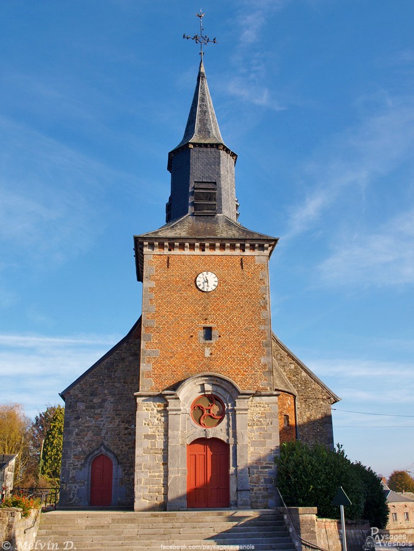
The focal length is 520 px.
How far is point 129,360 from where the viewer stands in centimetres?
1989

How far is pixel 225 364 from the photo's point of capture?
17109 mm

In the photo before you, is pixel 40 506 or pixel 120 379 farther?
pixel 120 379

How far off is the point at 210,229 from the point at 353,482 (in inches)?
377

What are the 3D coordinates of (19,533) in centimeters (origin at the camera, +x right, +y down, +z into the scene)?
(-442, 611, 1235)

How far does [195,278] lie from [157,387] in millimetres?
4008

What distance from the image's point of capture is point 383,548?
17547 millimetres

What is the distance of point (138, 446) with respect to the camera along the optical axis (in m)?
16.0

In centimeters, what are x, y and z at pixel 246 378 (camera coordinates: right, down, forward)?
(130, 334, 1698)

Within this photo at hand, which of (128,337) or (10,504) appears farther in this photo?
(128,337)

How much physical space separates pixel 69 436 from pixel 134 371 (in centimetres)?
321

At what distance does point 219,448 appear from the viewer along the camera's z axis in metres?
16.3

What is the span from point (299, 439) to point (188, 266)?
792 cm

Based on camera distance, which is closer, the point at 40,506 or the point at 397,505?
the point at 40,506

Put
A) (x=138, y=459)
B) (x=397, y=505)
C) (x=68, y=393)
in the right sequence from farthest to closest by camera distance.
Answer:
(x=397, y=505)
(x=68, y=393)
(x=138, y=459)

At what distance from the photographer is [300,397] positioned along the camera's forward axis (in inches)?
842

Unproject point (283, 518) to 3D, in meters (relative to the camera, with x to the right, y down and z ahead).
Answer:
(2.07, 6.57, 14.09)

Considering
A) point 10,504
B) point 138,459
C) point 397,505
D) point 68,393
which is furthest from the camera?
point 397,505

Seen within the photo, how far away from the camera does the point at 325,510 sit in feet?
47.2

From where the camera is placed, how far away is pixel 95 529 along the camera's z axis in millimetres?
13484

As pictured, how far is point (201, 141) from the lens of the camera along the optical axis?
68.2 ft

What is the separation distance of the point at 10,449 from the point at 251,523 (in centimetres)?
3245

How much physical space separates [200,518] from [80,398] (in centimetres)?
727
